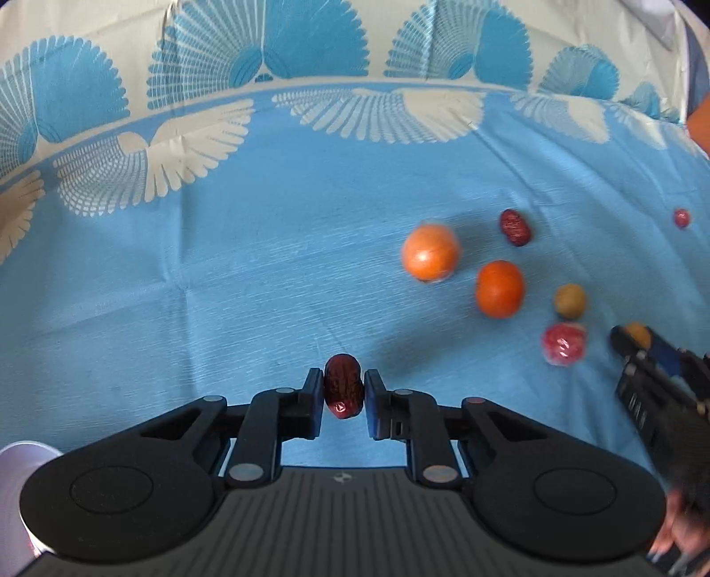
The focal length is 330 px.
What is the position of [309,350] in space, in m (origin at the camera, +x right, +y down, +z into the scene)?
(-0.021, 0.032, 0.194)

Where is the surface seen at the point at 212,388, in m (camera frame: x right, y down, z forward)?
(-0.079, 0.055, 0.181)

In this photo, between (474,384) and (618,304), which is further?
(618,304)

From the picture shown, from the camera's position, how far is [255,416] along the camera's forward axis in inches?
3.31

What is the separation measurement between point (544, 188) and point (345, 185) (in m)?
0.203

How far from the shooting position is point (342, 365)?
0.143 m

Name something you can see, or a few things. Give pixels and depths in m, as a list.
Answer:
- blue cloth (222, 275): 0.221 m
- dark red date (342, 385): 0.136 m

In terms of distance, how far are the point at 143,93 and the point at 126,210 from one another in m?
0.162

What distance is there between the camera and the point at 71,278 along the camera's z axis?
0.713 ft

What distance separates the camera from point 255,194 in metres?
0.262

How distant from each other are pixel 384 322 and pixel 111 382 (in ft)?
0.621

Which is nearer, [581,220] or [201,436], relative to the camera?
[201,436]

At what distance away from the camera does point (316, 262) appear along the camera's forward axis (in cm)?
22.7

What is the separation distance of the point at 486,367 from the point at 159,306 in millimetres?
222

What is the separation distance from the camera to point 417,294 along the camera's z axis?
21.5cm

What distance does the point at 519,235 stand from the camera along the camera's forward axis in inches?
9.18

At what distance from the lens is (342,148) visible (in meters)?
0.297

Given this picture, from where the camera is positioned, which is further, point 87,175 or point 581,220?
point 87,175
